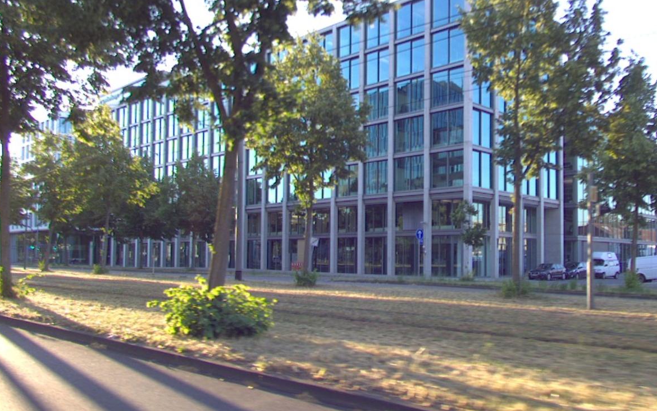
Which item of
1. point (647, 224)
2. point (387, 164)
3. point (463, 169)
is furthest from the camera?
point (387, 164)

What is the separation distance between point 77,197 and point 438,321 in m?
42.2

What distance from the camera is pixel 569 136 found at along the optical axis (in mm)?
16866

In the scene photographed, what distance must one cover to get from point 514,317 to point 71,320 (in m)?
8.67

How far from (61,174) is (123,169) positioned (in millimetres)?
10709

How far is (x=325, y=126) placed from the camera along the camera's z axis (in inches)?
863

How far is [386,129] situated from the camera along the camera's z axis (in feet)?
170

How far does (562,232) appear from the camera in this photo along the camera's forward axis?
55041mm

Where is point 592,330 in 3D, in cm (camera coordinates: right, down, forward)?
(453, 207, 914)

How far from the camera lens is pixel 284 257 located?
61.3m

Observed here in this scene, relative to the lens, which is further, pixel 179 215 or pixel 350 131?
pixel 179 215

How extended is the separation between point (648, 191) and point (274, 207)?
144ft

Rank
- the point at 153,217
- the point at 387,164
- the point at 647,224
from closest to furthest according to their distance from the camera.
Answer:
1. the point at 647,224
2. the point at 387,164
3. the point at 153,217

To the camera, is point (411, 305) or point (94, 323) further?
point (411, 305)

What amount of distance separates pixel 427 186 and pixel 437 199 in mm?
1516

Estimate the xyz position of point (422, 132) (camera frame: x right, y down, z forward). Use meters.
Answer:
(8.35, -6.17, 48.90)

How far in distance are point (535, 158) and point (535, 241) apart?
37898 mm

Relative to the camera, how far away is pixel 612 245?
63.2m

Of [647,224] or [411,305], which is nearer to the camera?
[411,305]

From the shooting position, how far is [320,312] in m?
12.8

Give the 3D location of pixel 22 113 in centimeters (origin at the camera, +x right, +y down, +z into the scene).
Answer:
(-921, -269, 1810)

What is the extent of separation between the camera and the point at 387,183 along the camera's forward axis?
51445 millimetres

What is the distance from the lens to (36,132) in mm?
18049
